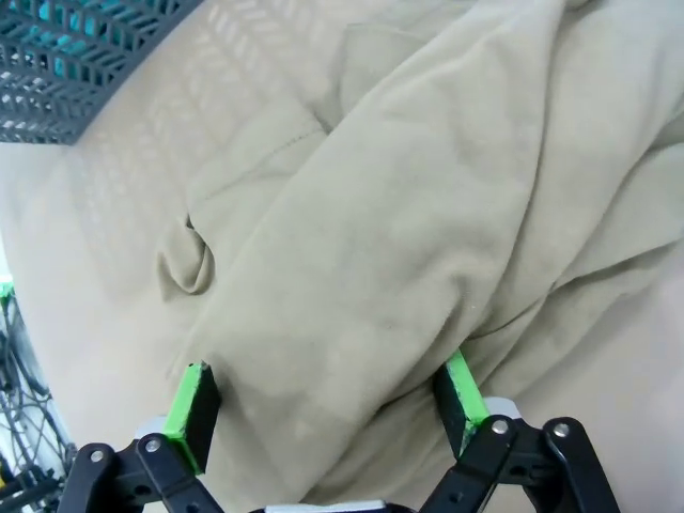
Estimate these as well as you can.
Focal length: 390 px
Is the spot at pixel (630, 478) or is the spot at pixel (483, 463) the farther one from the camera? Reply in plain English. As for the spot at pixel (630, 478) and the spot at pixel (483, 463), the farther away is the spot at pixel (630, 478).
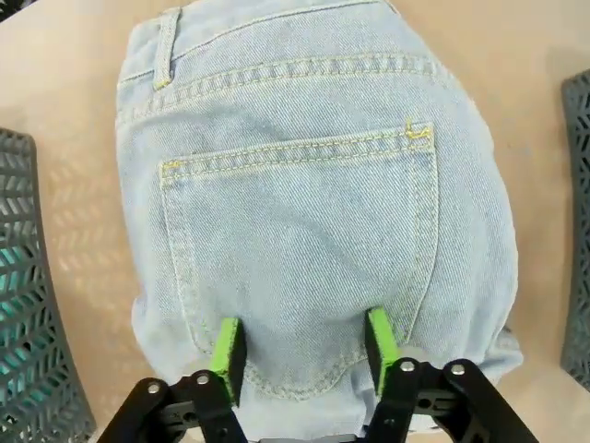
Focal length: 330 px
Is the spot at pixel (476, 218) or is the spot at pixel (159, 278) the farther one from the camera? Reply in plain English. As for the spot at pixel (476, 218) and the spot at pixel (159, 278), the farther away is the spot at pixel (159, 278).
